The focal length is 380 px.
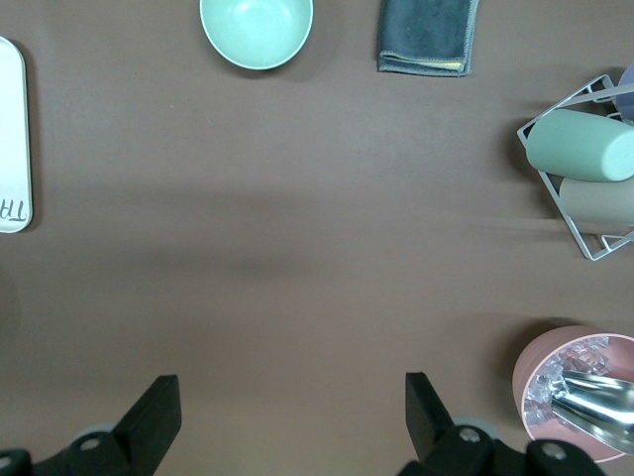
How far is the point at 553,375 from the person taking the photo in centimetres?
55.9

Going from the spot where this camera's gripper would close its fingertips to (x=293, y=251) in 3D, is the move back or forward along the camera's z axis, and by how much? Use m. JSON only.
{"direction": "forward", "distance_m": 0.408}

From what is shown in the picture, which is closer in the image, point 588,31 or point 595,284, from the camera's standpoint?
point 588,31

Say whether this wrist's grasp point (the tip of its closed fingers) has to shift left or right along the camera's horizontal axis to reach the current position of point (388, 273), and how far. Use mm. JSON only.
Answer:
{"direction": "right", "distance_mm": 115}

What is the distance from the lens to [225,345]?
60.3 cm

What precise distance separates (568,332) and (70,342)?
0.757m

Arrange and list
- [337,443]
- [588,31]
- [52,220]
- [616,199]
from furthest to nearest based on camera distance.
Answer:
[337,443]
[52,220]
[588,31]
[616,199]

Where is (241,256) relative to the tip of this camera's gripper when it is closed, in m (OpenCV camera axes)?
(-0.106, -0.035, 0.410)

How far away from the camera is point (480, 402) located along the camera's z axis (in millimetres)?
620

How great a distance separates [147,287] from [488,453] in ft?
1.891

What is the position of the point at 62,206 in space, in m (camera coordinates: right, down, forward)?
(-0.378, -0.048, 0.560)

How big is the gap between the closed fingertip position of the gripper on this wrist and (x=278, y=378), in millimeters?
482

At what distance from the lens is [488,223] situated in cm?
56.0

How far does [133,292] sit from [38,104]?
0.968 ft

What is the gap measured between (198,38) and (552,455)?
57.3 centimetres

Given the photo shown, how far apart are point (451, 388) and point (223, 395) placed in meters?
0.369

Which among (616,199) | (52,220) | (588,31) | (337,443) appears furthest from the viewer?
(337,443)

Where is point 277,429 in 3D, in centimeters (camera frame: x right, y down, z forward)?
(-6.9, 31.6, 63.4)

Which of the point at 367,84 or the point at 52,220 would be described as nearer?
the point at 367,84

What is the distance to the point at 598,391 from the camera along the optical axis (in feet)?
1.800

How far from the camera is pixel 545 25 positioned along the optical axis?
50.5cm

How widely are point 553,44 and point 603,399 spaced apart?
1.640ft

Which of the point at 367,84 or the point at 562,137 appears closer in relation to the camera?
the point at 562,137

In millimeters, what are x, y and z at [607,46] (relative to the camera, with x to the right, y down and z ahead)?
(385, -259, 509)

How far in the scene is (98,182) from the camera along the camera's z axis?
55.2 centimetres

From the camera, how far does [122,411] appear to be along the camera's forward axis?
629 mm

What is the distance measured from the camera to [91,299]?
0.590m
